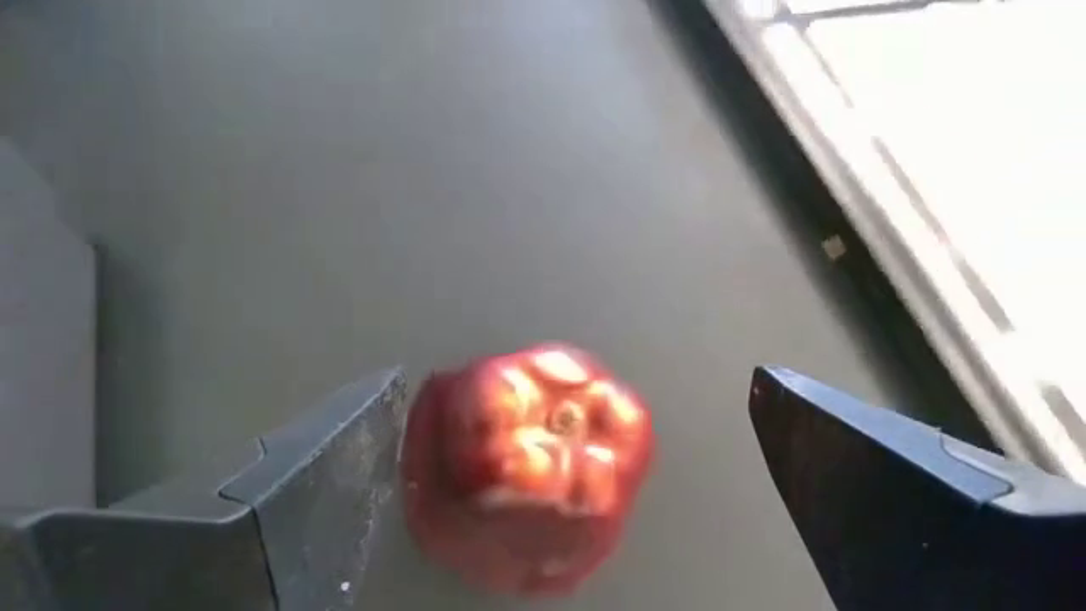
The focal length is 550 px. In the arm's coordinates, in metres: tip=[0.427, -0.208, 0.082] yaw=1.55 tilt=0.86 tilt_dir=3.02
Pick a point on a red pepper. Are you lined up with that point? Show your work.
Red pepper: at (530, 442)
Spot straight below the gripper: (569, 439)
Offset right in the picture ≈ -0.010 m
Offset up in the picture ≈ -0.001 m
Picture right, in the arm's axes = (cos(yaw), sin(yaw)) = (cos(1.55), sin(1.55)) = (0.021, 1.000)
Picture up, in the arm's axes = (-sin(yaw), cos(yaw)) = (-1.000, 0.021)
Move = offset right × picture right + offset up × picture up = -0.010 × (0.021, 1.000) + (-0.001) × (-1.000, 0.021) = (0.001, -0.010) m
Target = tip + move = (0.427, -0.208) + (0.001, -0.010) = (0.428, -0.218) m
Length of the move = √(0.001² + (-0.010)²) = 0.010 m
Lined up (within 0.02 m)? 0.010 < 0.02, so yes
